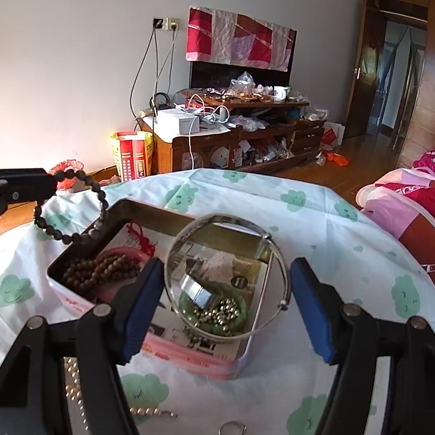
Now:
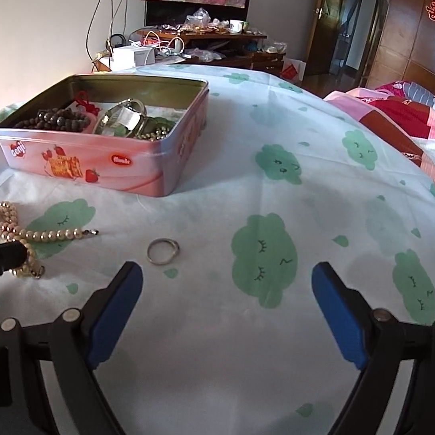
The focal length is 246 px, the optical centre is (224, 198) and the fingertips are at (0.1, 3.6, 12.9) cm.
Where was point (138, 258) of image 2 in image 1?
out of view
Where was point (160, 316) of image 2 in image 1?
out of view
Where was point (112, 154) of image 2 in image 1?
[187, 357]
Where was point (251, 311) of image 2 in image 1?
out of view
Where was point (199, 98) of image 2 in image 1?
[266, 276]
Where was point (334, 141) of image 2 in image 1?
[384, 292]
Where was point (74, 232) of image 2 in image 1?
[154, 411]
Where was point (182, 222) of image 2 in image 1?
[248, 404]
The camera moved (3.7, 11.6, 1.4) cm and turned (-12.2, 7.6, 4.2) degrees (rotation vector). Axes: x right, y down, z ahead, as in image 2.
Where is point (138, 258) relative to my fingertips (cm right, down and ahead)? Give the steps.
Same point in image 1: out of view, so can't triangulate
Depth: about 14.0 cm
Right of the camera: about -5.3 cm
Down from the camera: about 3.7 cm
From the fingertips = (right, down, depth) - fingertips = (-5.3, 3.7, 14.0) - (0.1, 3.6, 12.9) = (-5.4, 0.1, 1.1) cm
Would the fingertips close on that exact spot? no
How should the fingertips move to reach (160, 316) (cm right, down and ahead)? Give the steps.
Same point in image 1: out of view, so can't triangulate
Depth: about 11.5 cm
Right of the camera: about -3.3 cm
Down from the camera: about 6.2 cm
From the fingertips = (right, down, depth) - fingertips = (-3.3, 6.2, 11.5) - (0.1, 3.6, 12.9) = (-3.4, 2.6, -1.4) cm
Would the fingertips close on that exact spot? no
